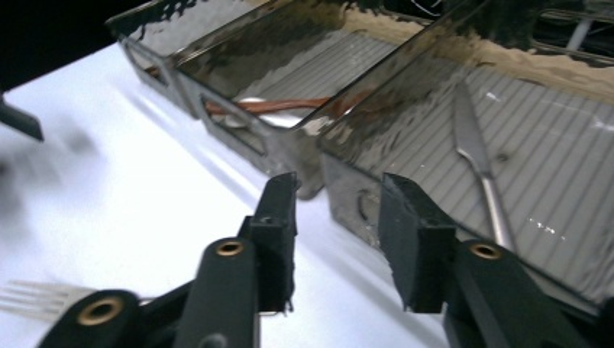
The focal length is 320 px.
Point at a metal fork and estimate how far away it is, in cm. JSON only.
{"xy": [35, 300], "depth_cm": 22.9}
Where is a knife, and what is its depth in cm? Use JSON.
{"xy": [468, 134], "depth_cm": 26.9}
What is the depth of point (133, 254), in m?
0.24
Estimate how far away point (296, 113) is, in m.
0.30
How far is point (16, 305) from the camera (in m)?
0.23
